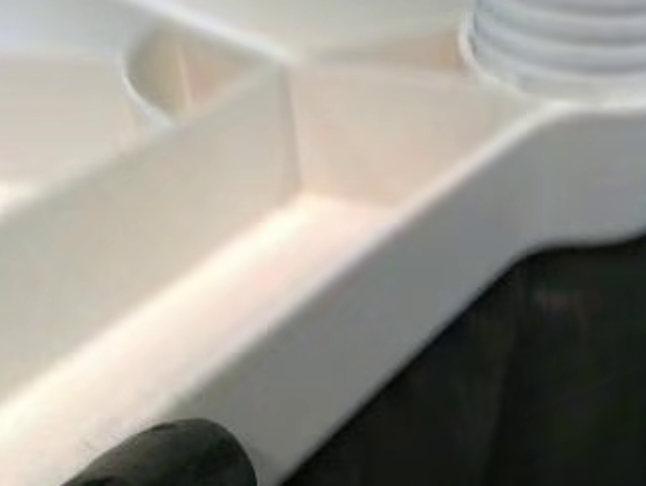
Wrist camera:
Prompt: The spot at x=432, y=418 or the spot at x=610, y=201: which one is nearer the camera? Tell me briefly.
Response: The spot at x=432, y=418 is closer to the camera.

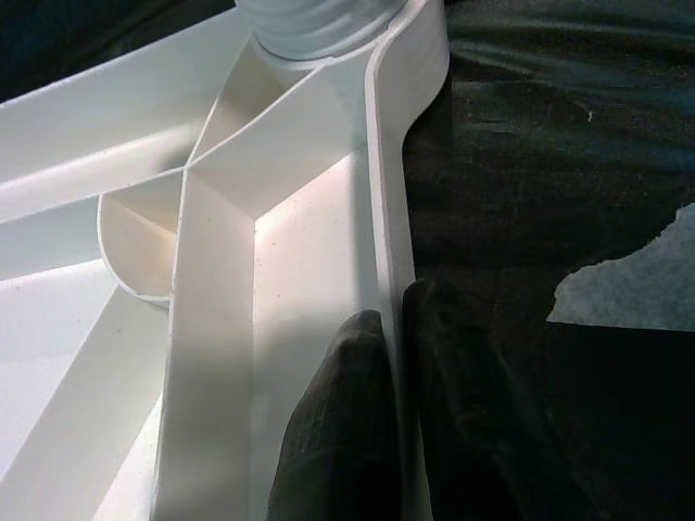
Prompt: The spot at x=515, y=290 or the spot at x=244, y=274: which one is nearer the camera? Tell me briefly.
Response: The spot at x=515, y=290 is closer to the camera.

